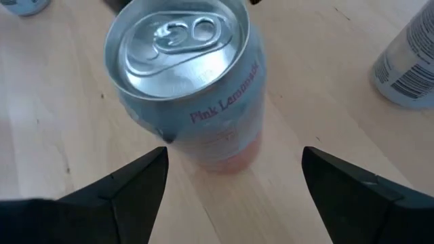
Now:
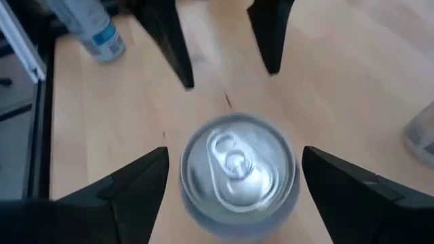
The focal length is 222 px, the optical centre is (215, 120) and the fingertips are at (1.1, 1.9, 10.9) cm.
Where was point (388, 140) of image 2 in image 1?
[356, 82]
